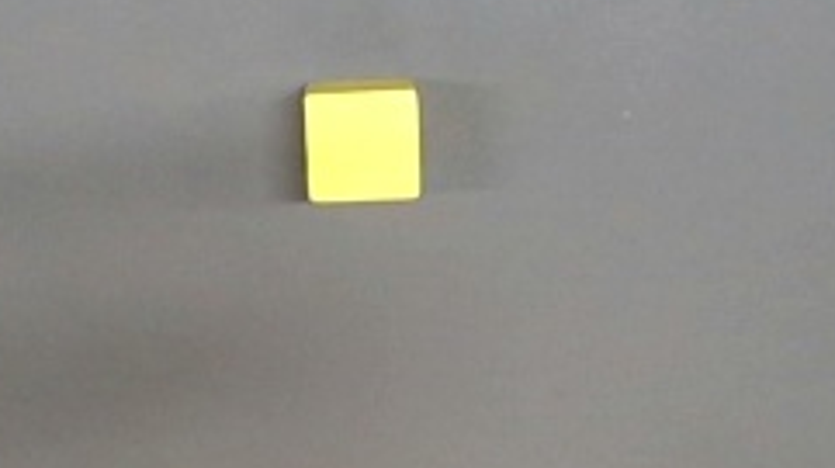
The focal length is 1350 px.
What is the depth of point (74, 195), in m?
0.656
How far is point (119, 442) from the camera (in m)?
0.679
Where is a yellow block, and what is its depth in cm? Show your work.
Pixel: (362, 123)
Endpoints: (360, 80), (366, 198)
Apparent span = sqrt((366 - 360)^2 + (198 - 80)^2) = 118 px
True span: about 5.3 cm
Distance from the camera = focal length * true span / apparent span = 1350 * 5.3 / 118 = 60.6 cm
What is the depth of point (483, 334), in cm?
66.8
